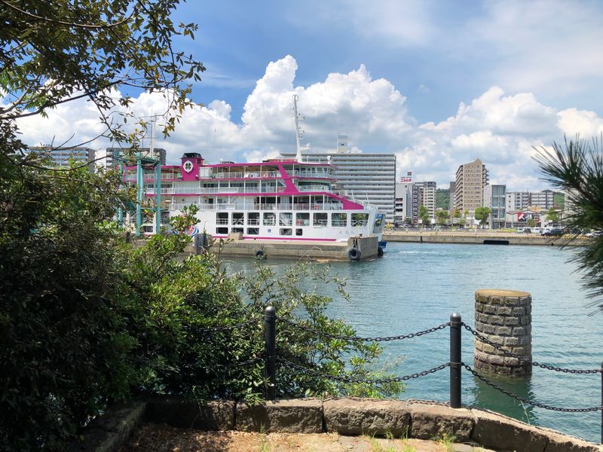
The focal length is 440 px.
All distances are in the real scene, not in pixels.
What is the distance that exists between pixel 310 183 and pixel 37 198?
38.1m

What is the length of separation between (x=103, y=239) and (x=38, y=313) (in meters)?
0.82

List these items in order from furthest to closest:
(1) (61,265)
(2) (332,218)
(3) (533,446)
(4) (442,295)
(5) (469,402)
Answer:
(2) (332,218) > (4) (442,295) > (5) (469,402) > (3) (533,446) > (1) (61,265)

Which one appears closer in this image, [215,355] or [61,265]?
[61,265]

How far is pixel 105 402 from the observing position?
11.2 feet

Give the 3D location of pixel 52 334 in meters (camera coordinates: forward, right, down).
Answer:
(2.54, -1.43, 0.63)

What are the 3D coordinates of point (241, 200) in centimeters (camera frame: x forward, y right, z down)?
(4172, -566, -238)

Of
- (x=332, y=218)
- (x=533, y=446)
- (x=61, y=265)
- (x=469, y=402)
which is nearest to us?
(x=61, y=265)

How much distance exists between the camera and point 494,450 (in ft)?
11.8

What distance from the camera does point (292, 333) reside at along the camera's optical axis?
15.4 ft

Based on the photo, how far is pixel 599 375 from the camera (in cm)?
920

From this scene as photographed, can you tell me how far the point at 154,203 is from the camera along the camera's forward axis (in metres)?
4.77

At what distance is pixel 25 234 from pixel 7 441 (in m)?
1.31

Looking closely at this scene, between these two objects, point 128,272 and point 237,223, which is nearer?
point 128,272

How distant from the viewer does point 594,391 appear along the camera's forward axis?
8305mm

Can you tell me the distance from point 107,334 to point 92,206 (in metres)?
1.04

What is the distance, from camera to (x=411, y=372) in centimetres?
890

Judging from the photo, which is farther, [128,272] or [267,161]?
[267,161]

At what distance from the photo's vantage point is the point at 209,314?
4.40 metres

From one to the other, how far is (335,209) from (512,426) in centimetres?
3466

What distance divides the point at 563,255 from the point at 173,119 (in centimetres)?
4760

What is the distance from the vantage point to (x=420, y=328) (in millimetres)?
12898

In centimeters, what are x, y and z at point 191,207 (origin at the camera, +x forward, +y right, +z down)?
(484, -121, -20)
